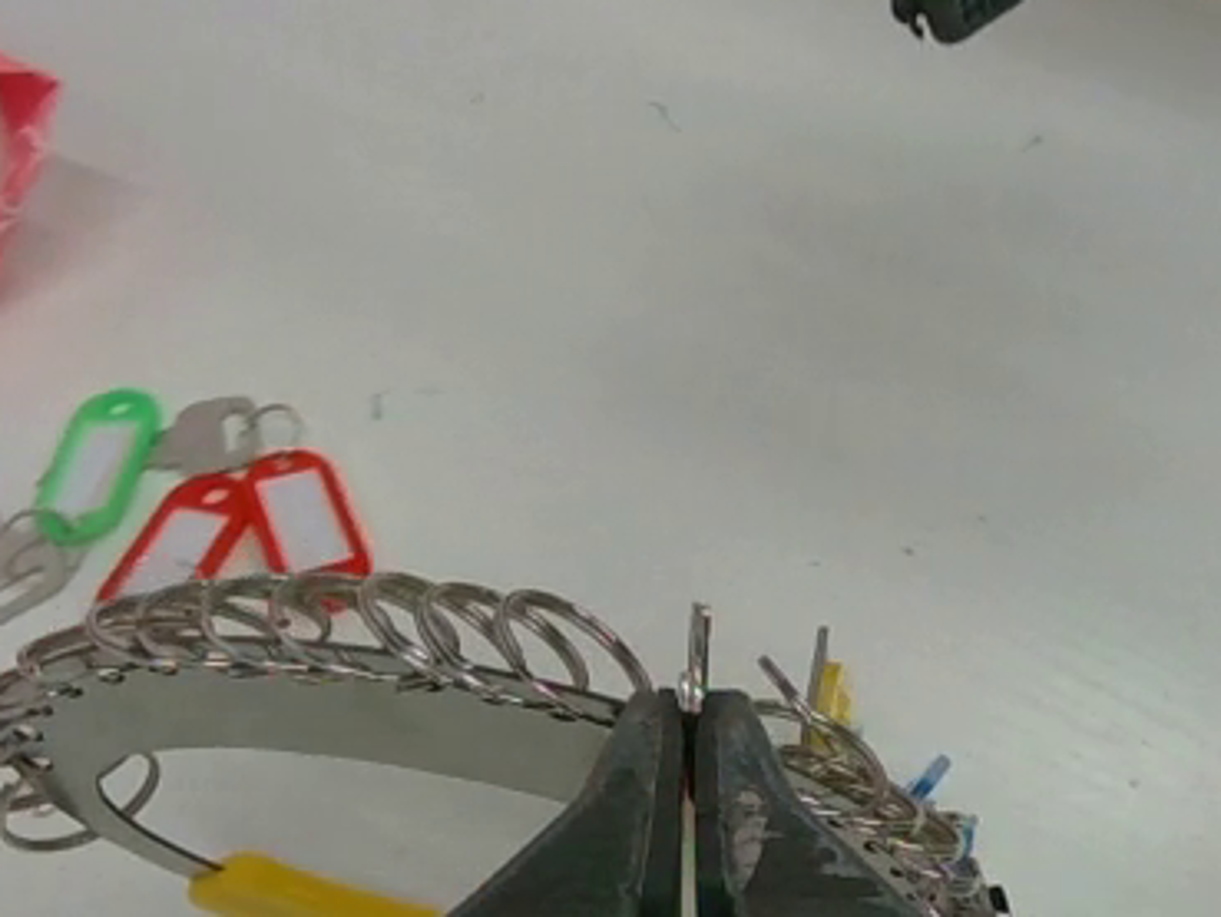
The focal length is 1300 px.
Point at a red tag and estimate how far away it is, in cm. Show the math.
Location: (306, 518)
Endpoints: (263, 534), (350, 501)
Size in the image = √((350 - 263)² + (534 - 501)²) = 93 px
Physical size ≈ 2.1 cm
Distance = focal length · physical size / size in the image = 1300 · 2.1 / 93 = 29.4 cm
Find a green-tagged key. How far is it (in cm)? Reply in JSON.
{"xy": [84, 494], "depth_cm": 30.2}
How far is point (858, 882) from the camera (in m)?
0.09
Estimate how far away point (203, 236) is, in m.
0.36
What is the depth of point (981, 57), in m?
0.41
